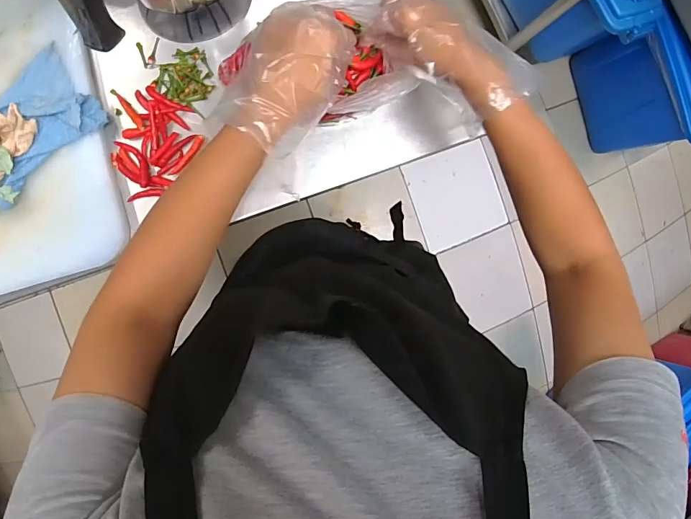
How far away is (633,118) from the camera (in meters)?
1.321

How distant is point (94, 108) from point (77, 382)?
1.058 feet

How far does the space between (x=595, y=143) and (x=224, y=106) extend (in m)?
1.576

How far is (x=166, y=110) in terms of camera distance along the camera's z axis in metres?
0.436

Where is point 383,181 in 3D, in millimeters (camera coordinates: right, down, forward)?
(122, -240, 1361)

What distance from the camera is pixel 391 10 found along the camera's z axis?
36.7 cm

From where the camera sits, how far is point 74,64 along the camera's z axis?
1.316ft

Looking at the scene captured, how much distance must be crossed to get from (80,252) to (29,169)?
0.383 ft

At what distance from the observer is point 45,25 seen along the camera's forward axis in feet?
1.273

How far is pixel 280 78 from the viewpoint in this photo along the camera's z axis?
1.103 feet

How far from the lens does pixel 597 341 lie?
285mm

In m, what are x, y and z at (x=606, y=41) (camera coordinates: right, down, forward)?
(0.931, -0.681, 1.179)

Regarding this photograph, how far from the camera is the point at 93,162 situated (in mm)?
420

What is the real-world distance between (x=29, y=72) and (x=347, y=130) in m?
0.397

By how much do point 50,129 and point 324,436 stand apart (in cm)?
43.4

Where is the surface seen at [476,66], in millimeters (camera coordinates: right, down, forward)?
(121, -162, 349)

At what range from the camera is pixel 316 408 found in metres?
0.258
